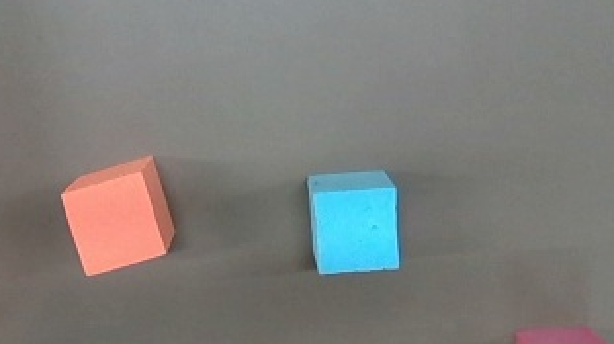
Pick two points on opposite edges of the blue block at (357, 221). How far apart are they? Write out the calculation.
True span ≈ 5.8 cm
Opposite edges: (312, 224), (395, 219)
Apparent span = √((395 − 312)² + (224 − 219)²) = 83 px
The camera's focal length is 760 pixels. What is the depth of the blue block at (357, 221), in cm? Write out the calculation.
Depth = focal length × true span / apparent span = 760 × 5.8 / 83 = 53.1 cm
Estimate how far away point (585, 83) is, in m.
0.57
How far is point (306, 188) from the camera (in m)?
0.59
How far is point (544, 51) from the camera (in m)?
0.57
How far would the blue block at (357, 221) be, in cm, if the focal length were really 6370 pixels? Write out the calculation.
Depth = focal length × true span / apparent span = 6370 × 5.8 / 83 = 445.1 cm
